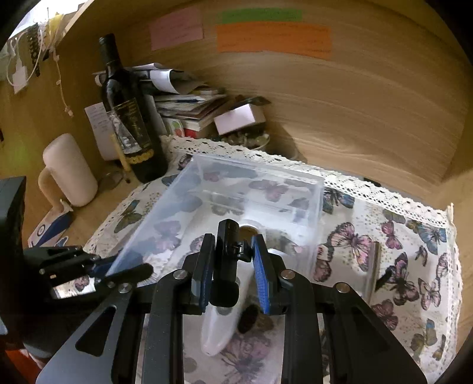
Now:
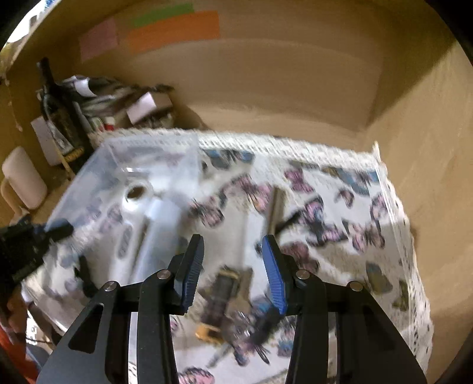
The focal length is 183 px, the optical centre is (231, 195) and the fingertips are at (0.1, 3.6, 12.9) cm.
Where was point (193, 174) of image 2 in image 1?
[309, 218]
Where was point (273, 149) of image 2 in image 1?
[369, 195]
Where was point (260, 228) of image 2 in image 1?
[362, 284]
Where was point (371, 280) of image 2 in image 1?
[427, 334]
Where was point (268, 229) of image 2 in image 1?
[370, 287]
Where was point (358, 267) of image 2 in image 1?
[421, 323]
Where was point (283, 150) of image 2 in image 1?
[378, 198]
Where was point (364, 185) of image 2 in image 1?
[435, 243]
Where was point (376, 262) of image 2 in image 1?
[433, 319]
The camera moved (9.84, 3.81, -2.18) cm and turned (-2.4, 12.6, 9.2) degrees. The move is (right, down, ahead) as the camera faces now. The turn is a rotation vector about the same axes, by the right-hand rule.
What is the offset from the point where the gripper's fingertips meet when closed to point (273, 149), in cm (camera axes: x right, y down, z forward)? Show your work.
In image 1: (369, 195)
Lens distortion: too large to triangulate
Depth ≈ 30.7 cm
Right of the camera ≈ 7.3 cm
Down from the camera ≈ -8.1 cm
Offset = (right, down, depth) - fingertips = (7.3, -8.1, 30.7) - (0.1, 3.6, 12.9) = (7.2, -11.7, 17.8) cm
Between the fingers? no
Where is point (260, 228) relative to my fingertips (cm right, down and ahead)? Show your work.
In image 1: (362, 284)
Lens distortion: too large to triangulate
Depth ≈ 21.9 cm
Right of the camera = (x - centre x) × depth / focal length = (260 - 231) × 21.9 / 183 = 3.5 cm
Down from the camera = (y - centre y) × depth / focal length = (228 - 195) × 21.9 / 183 = 3.9 cm
Offset = (right, down, depth) - fingertips = (3.5, 3.9, 21.9) - (0.1, 3.6, 12.9) = (3.4, 0.3, 9.0) cm
Between the fingers? no
